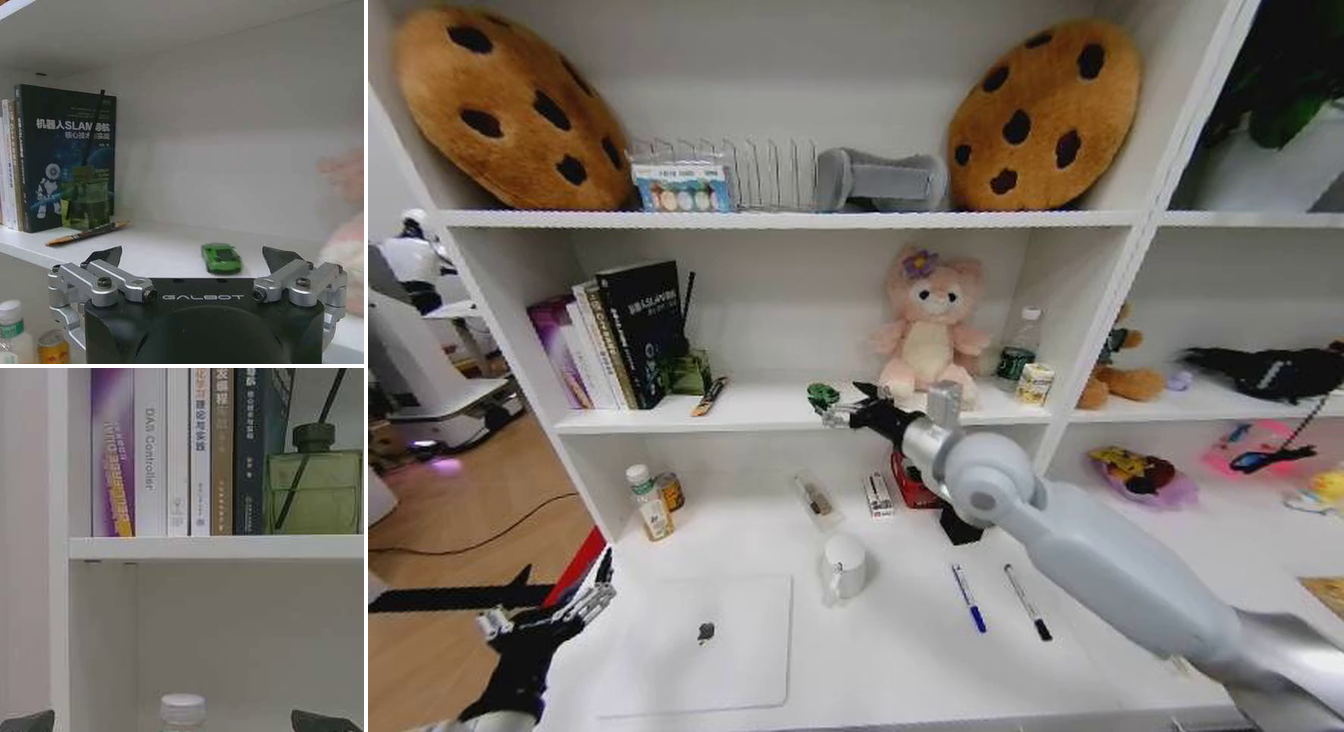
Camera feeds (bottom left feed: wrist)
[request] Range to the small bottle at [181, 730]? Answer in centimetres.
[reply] 42.2 centimetres
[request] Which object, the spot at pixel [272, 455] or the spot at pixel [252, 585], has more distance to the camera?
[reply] the spot at pixel [252, 585]
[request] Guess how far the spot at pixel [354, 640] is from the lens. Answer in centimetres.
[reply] 61.1 centimetres
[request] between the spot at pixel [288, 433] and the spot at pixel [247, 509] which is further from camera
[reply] the spot at pixel [288, 433]
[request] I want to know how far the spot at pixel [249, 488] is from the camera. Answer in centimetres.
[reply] 45.5 centimetres
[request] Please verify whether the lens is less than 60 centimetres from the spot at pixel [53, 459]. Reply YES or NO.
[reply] YES
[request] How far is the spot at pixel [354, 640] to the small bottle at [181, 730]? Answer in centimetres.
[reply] 28.4 centimetres
